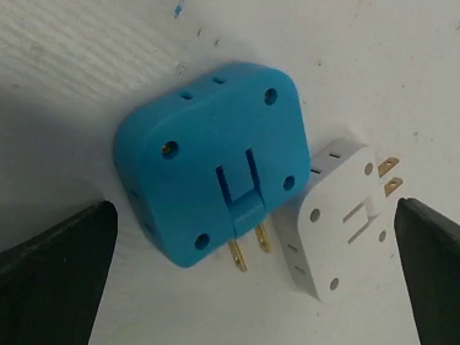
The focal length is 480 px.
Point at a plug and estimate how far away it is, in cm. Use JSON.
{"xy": [214, 155], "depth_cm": 15.0}
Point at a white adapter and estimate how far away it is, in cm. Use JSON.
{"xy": [336, 235], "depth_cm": 20.8}
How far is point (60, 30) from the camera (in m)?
0.131
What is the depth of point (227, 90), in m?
0.149
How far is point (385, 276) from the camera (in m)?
0.270
